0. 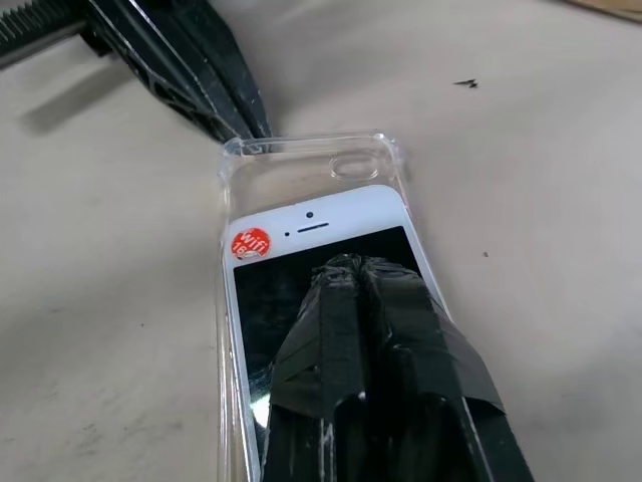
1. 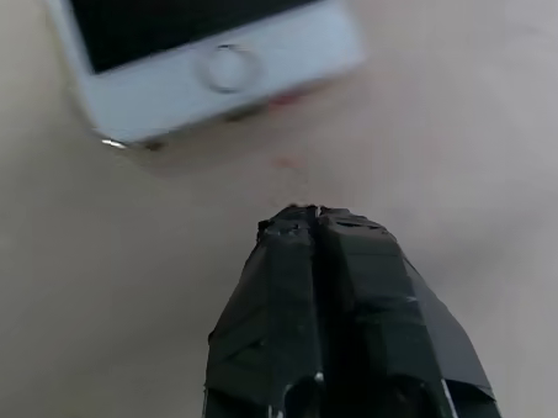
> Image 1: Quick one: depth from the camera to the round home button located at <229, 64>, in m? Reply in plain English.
Around 0.10 m.
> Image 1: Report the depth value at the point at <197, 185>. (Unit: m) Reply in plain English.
Maybe 0.10 m.
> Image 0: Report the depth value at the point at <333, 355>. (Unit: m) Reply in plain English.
Maybe 0.06 m.
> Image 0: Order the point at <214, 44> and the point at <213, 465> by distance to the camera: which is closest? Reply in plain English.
The point at <213, 465>, it seems.
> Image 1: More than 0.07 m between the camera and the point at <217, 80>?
Yes
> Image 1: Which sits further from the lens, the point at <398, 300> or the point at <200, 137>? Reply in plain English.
The point at <200, 137>, I'd say.
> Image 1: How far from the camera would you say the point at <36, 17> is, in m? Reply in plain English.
That's 0.10 m.
